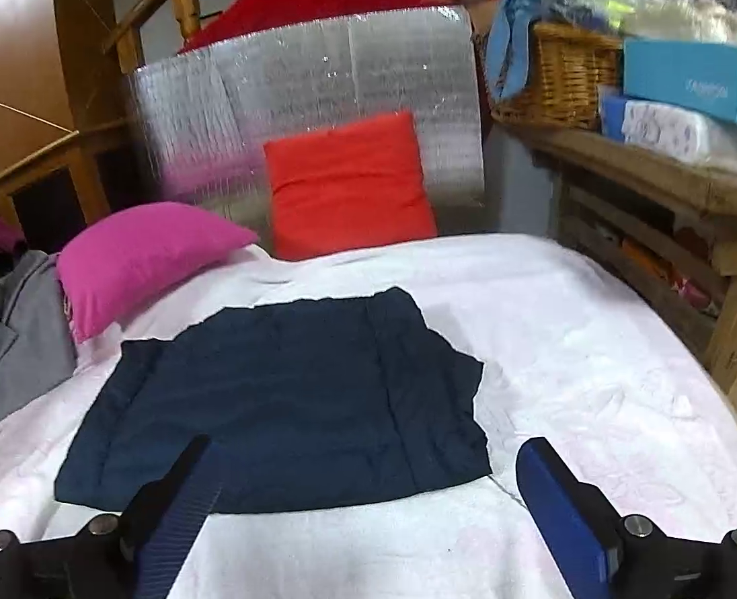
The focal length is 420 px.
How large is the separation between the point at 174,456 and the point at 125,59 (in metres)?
1.22

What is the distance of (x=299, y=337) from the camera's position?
0.52 metres

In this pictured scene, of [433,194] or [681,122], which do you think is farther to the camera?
[433,194]

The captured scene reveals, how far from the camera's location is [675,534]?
10.40 inches

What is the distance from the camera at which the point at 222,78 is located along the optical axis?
97.5cm

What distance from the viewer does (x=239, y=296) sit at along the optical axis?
0.77 meters

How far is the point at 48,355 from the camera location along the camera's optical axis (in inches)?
25.55

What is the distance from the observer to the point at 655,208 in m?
0.80

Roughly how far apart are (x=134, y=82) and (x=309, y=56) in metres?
0.52

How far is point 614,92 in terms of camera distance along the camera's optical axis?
60.1 cm

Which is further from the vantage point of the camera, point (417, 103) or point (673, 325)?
point (417, 103)

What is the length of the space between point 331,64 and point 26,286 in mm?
947

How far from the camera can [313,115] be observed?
1060 millimetres

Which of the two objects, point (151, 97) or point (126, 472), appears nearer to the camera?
point (126, 472)

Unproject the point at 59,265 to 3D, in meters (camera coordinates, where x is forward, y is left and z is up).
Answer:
(0.718, 0.677, 0.084)

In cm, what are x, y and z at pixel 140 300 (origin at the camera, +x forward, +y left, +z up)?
(69.6, 43.0, 0.3)

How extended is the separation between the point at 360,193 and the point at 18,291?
86.6cm

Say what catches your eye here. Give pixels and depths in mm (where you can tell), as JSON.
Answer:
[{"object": "cluttered wooden shelf", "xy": [715, 185]}, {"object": "white blanket", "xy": [359, 589], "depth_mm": 286}]
